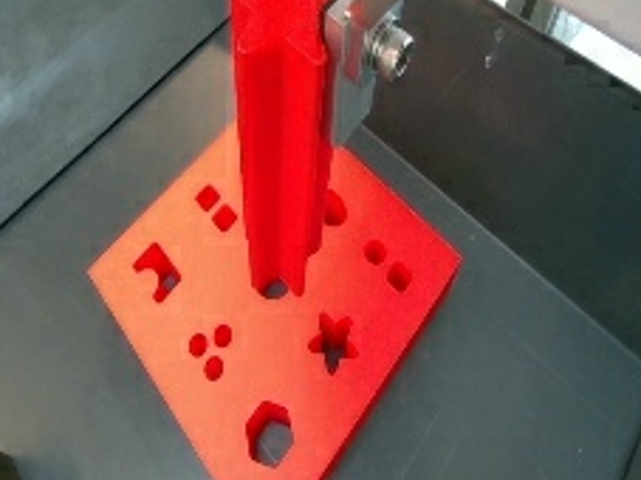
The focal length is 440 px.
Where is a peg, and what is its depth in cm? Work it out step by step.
Position in the image: (278, 145)
Opposite edges: (237, 129), (328, 125)
Size in pixels = sqrt((328 - 237)^2 + (129 - 125)^2) = 91 px
Actual size ≈ 2.8 cm
Distance = focal length * actual size / size in pixels = 440 * 2.8 / 91 = 13.5 cm
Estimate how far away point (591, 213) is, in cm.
35.7
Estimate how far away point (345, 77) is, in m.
0.124
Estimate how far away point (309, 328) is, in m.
0.353
